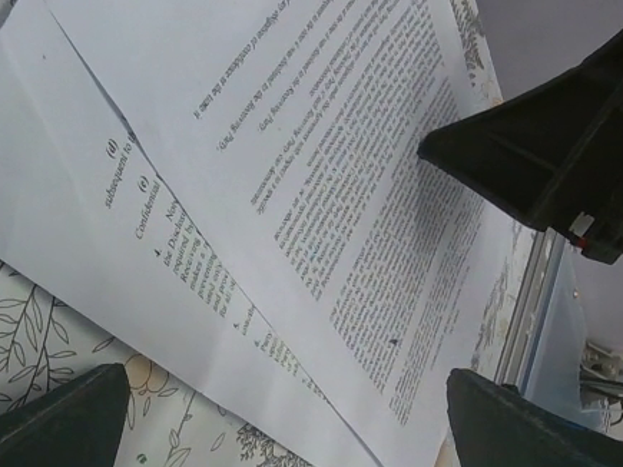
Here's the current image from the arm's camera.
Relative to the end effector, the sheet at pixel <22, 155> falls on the left.
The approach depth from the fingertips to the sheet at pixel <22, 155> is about 27 mm.
